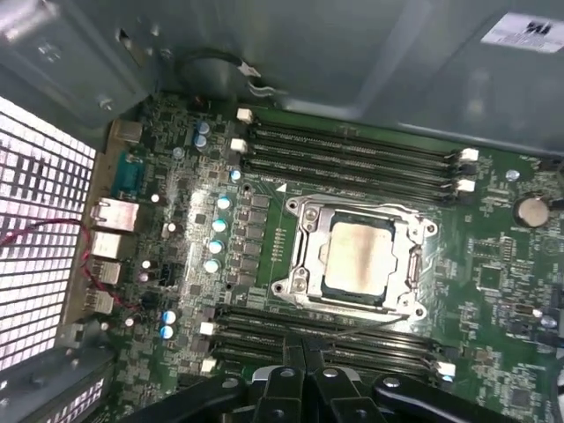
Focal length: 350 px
The spot at pixel column 333, row 390 lies at roughly 102 millimeters from the camera.
Out of the spot at pixel column 134, row 117 and the spot at pixel column 76, row 61, closest to the camera is the spot at pixel column 76, row 61.
The spot at pixel column 166, row 337 is at a depth of 219 millimeters.
The distance from the camera to the spot at pixel column 518, row 112 is 193 millimeters.
The straight-line distance between the spot at pixel column 518, row 112 and the spot at pixel column 166, row 337 is 247 millimeters.
The distance between the lens and the spot at pixel column 75, row 34 is 125 millimeters.
